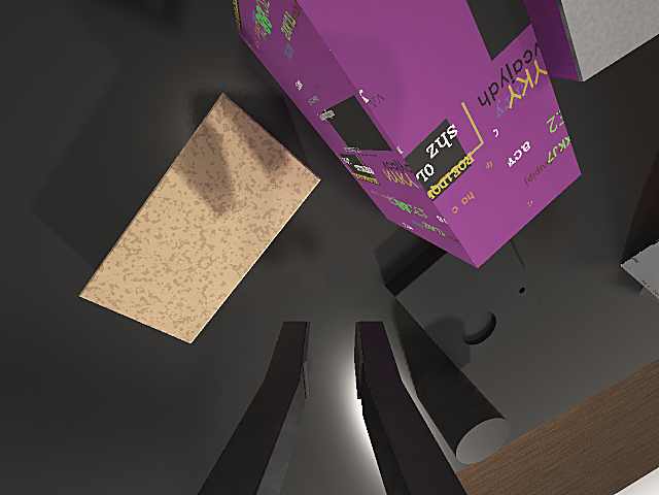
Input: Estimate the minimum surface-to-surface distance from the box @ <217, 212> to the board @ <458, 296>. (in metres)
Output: 0.085
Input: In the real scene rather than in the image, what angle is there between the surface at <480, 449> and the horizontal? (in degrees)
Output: 0
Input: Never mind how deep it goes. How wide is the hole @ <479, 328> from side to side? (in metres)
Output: 0.030
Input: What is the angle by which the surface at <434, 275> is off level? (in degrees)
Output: 0
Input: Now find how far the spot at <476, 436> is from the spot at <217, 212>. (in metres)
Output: 0.219
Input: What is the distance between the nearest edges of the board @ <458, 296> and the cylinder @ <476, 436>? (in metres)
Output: 0.007
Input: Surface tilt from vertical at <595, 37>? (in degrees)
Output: 65
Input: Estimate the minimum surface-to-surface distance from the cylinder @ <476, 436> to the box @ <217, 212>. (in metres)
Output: 0.177
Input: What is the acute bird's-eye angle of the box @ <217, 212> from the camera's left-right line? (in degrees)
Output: 49
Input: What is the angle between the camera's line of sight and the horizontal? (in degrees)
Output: 65
